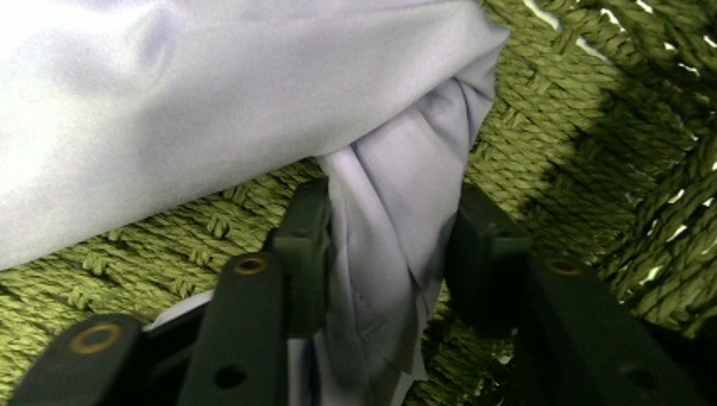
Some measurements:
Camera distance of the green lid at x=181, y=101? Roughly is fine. This photo doesn't show any green lid.
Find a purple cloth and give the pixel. x=398, y=210
